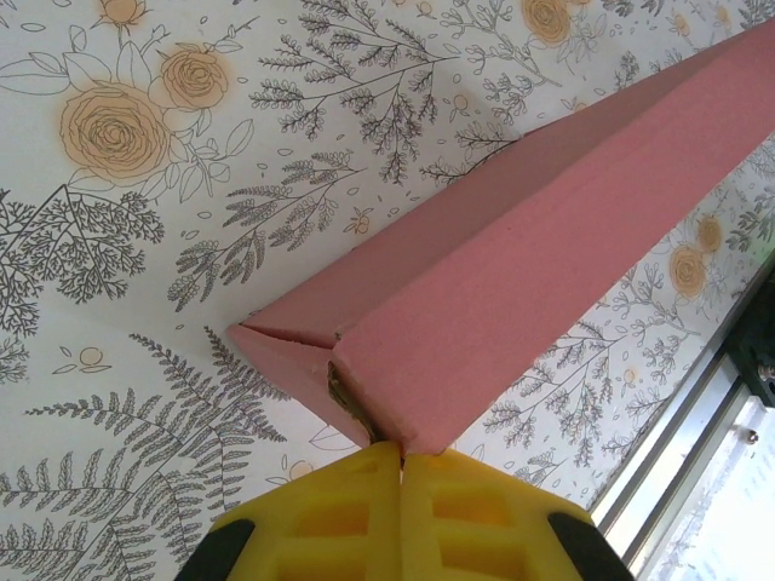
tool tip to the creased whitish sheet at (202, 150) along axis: 5.6 inches
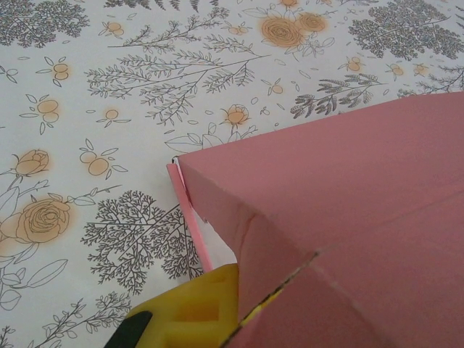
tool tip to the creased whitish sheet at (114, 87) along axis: 5.9 inches
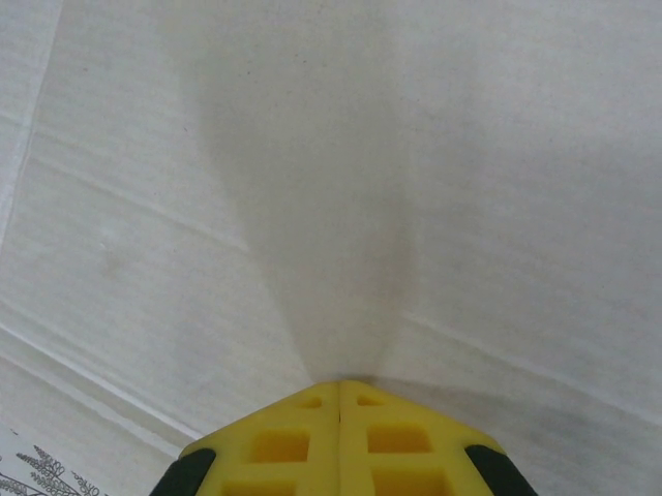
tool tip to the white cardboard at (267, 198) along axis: 1.0 inches
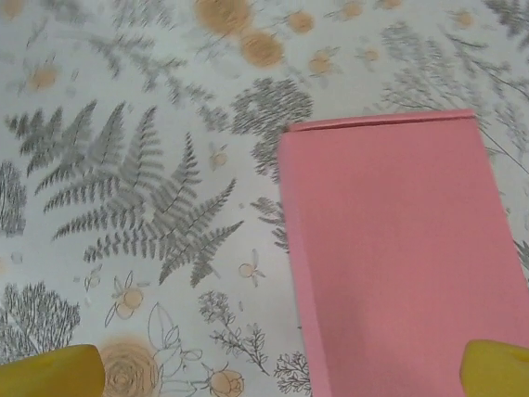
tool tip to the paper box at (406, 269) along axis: 4.1 inches
